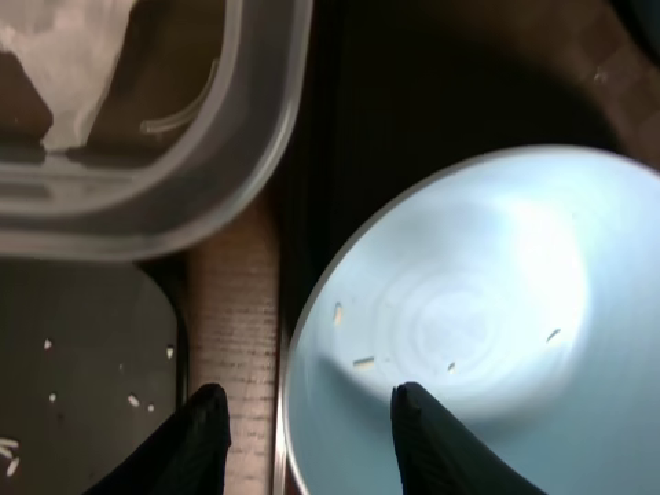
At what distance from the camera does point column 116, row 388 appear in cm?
14.2 centimetres
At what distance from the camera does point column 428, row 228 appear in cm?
14.0 centimetres
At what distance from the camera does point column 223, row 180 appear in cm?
13.3 centimetres
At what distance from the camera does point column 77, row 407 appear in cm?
14.1 centimetres
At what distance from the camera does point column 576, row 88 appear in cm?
14.7 centimetres
